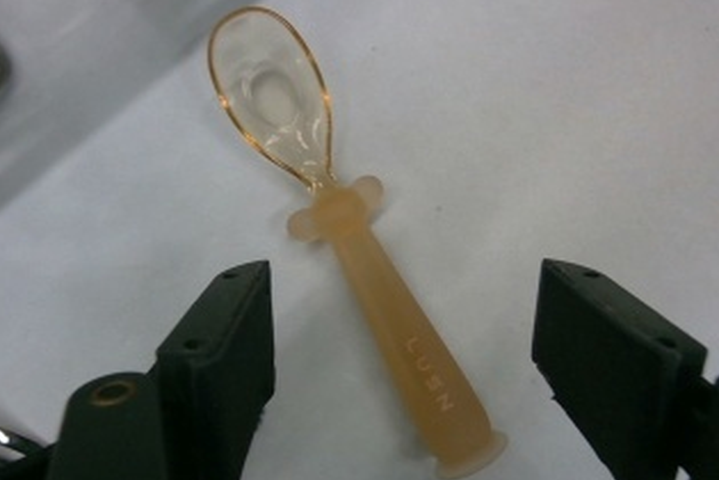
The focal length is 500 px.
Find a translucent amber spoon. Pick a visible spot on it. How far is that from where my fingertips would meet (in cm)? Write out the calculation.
Where the fingertips would meet: at (407, 294), depth ≈ 11.4 cm
Translucent amber spoon: at (270, 83), depth ≈ 14.0 cm
Ahead = object depth - fingertip depth = 14.0 - 11.4 = 2.6 cm
Right of the fingertips ≈ -3.6 cm
Down from the fingertips ≈ -5.8 cm
Straight-line distance = √(ahead² + right² + down²) = √(2.6² + (-3.6)² + (-5.8)²) = 7.3 cm
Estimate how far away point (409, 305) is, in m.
0.129
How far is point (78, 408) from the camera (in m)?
0.061
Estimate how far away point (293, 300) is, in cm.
13.6
